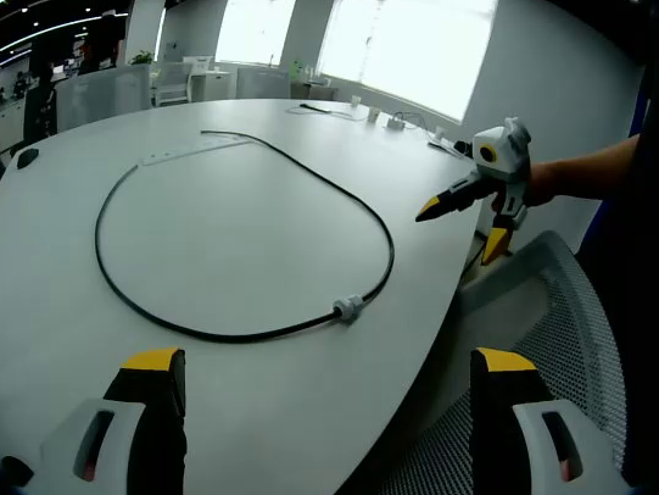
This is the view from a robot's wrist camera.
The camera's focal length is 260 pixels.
distance from camera to point (350,77), in inches? Tell me briefly.
98.7 in from the camera.

distance from camera to point (377,399), in inches? Tell me briefly.
7.9 in from the camera.

distance from camera to point (314,205), in inches? Tell me briefly.
17.0 in from the camera.

distance from camera to point (310,401), in inches? Tell me briefly.
7.4 in from the camera.

